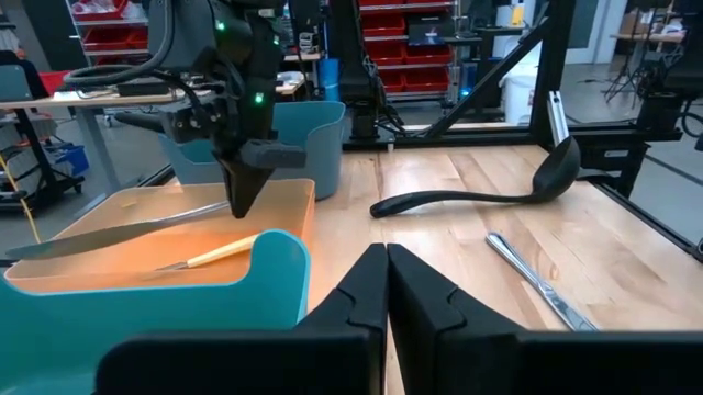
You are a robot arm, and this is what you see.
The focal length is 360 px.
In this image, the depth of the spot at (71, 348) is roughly 27.3 centimeters.
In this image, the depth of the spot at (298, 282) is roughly 23.5 centimeters.
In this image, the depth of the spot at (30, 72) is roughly 219.2 centimeters.
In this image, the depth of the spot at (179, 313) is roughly 26.7 centimeters.
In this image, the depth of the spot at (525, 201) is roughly 51.3 centimeters.
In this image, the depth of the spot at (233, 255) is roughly 43.1 centimeters.
